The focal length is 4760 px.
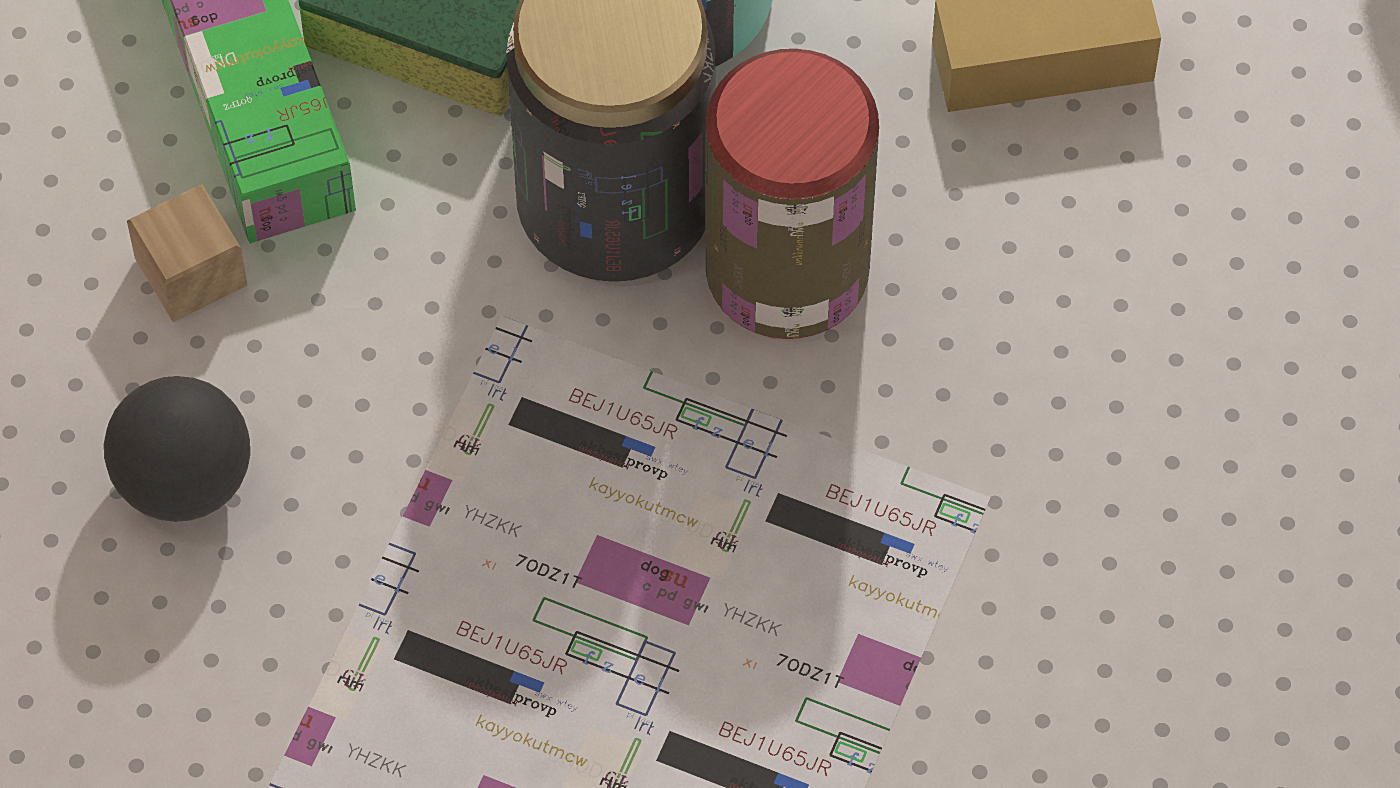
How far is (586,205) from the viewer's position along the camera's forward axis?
185.7cm

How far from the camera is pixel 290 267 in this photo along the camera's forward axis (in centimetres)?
191.9

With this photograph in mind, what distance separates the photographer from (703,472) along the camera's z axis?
1.877 metres

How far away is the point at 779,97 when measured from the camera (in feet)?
5.951

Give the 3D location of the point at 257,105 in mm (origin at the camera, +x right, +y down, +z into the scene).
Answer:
(-177, -116, 1907)

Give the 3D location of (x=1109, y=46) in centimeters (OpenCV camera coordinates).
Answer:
(16.6, -14.1, 192.8)

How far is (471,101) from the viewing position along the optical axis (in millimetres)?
1948

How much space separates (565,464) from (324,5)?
218mm

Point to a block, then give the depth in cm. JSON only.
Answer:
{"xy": [1041, 48], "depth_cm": 192.7}

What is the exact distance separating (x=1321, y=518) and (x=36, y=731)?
0.507m

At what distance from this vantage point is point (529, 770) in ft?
5.966

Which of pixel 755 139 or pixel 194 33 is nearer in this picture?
pixel 755 139

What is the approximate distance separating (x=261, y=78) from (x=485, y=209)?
105 mm

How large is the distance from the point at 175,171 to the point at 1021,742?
1.380 ft

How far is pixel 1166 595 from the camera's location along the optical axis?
6.078 feet

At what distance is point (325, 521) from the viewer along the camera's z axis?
6.125 ft

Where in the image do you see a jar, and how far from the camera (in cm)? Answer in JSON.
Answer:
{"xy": [611, 131], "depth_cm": 181.1}

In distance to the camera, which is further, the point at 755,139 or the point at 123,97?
the point at 123,97
